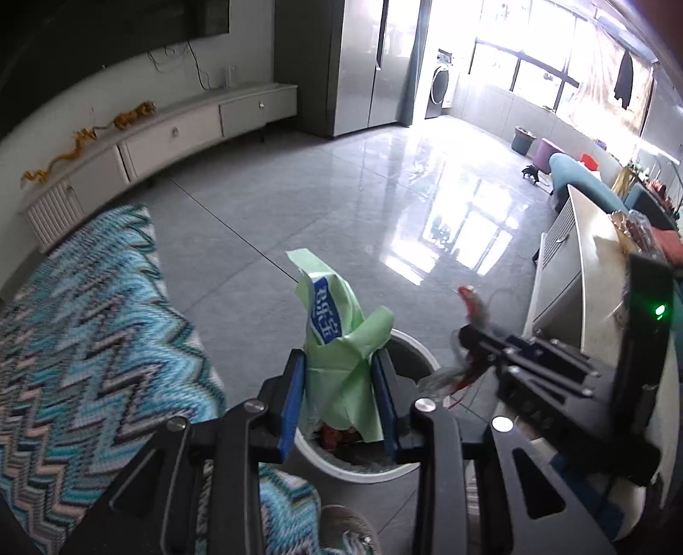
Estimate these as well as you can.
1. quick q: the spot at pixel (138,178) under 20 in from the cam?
No
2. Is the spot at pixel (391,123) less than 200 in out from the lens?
Yes
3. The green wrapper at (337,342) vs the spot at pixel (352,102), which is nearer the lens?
green wrapper at (337,342)
